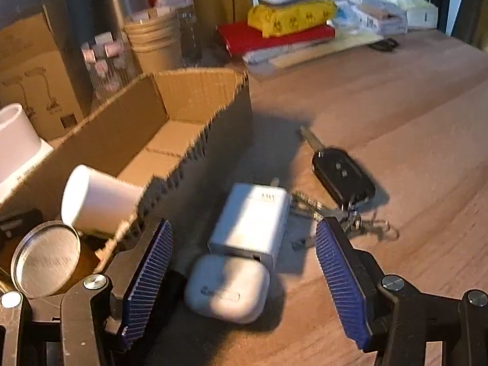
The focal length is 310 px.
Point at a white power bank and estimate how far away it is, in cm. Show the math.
Location: (252, 223)
Opposite edges: (221, 212), (284, 232)
Size in pixels = √((284 − 221)² + (232 − 212)²) = 66 px
Actual size ≈ 4.6 cm
Depth = focal length × actual size ÷ size in pixels = 310 × 4.6 ÷ 66 = 21.6 cm
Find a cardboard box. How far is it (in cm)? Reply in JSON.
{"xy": [31, 64], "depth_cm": 30.3}
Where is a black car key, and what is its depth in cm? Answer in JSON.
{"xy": [340, 174], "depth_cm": 24.6}
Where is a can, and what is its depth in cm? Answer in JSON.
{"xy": [50, 259], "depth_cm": 14.6}
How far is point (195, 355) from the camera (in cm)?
15.7
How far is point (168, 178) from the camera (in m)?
0.182
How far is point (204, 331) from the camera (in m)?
0.171
